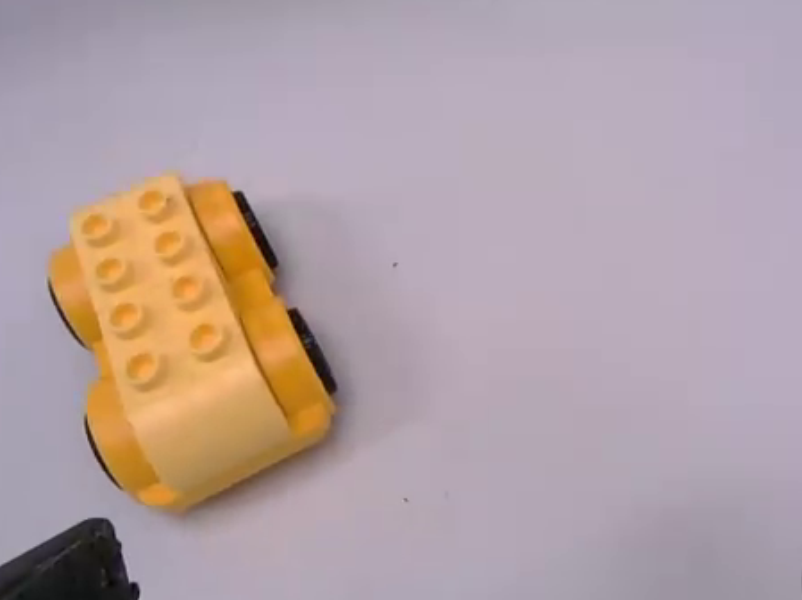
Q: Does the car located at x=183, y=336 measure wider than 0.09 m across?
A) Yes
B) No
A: B)
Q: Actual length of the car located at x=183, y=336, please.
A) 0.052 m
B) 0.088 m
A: B)
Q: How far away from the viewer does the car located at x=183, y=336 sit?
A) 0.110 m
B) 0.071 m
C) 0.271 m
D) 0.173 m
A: D)
